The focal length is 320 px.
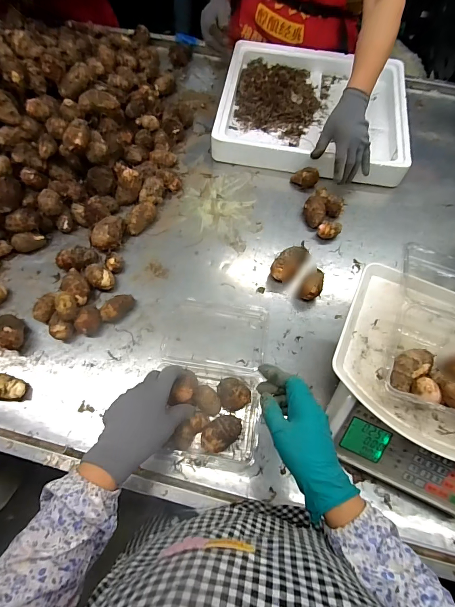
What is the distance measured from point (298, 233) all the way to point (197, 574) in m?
0.604

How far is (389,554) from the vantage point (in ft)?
0.999

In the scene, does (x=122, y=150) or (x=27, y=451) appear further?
(x=122, y=150)

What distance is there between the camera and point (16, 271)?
2.098 feet

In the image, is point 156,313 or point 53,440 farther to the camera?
point 156,313

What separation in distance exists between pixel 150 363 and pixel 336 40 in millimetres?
966

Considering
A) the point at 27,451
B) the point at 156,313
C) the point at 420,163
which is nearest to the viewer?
the point at 27,451

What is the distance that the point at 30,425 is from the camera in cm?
51.4

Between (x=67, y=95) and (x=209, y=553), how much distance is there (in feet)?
2.587

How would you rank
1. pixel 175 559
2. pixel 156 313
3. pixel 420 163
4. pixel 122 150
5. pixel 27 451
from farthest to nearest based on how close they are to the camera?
pixel 420 163 > pixel 122 150 > pixel 156 313 > pixel 27 451 > pixel 175 559

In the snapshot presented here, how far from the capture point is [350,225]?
706 mm

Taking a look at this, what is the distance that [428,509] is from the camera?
48.7 centimetres

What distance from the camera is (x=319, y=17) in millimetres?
846

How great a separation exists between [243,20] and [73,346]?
3.195 feet

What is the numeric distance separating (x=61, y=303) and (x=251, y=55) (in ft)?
2.720

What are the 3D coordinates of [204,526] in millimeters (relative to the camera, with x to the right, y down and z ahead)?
(-24, 230, 333)

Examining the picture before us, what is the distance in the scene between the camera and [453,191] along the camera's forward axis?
75.8 cm

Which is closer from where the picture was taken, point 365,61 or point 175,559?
point 175,559

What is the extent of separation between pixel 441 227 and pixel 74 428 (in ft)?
2.729

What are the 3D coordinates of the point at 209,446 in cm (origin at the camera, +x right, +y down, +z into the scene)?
(-2.7, 20.9, 47.2)

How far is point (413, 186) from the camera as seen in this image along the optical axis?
0.764 m

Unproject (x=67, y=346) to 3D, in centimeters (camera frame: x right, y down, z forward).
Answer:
(-28.6, 7.6, 57.8)

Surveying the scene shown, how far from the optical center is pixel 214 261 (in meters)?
0.646
